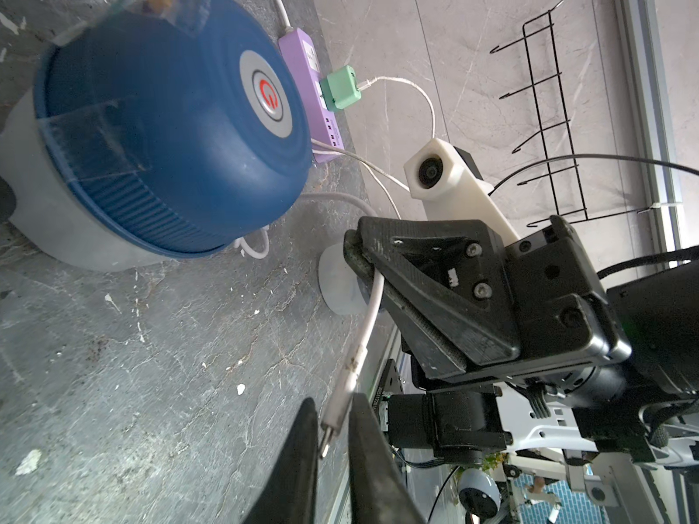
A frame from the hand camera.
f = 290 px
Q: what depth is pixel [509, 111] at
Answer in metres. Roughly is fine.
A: Pixel [509, 111] sits about 0.56m away.
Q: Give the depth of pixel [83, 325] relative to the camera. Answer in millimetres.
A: The depth is 131mm.
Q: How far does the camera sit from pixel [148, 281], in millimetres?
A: That's 162mm.
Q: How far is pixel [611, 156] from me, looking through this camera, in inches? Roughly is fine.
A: 21in from the camera.
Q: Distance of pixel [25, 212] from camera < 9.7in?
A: yes
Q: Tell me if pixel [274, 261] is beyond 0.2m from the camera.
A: yes
